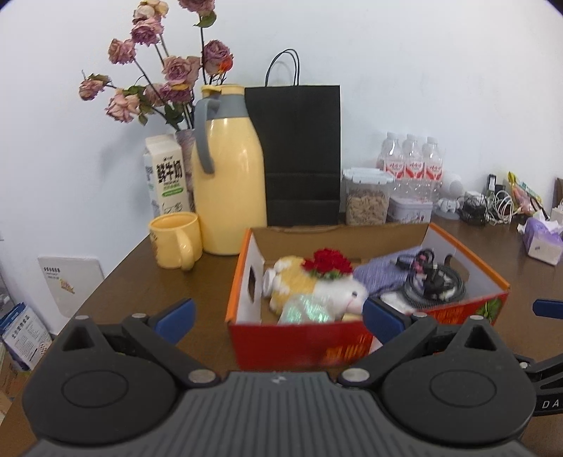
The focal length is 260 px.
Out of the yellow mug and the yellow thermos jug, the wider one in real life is the yellow thermos jug.
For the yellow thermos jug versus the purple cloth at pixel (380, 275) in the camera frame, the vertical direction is up.
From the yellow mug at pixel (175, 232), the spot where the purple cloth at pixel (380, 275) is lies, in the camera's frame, 31.1 cm to the right, 5.8 cm down and 9.1 cm back.
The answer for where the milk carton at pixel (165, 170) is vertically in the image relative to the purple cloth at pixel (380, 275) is up.
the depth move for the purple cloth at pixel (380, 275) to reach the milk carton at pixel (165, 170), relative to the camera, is farther
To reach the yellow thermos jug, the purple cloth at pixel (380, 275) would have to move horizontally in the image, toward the left.
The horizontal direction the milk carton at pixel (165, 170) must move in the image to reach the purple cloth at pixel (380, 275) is right.
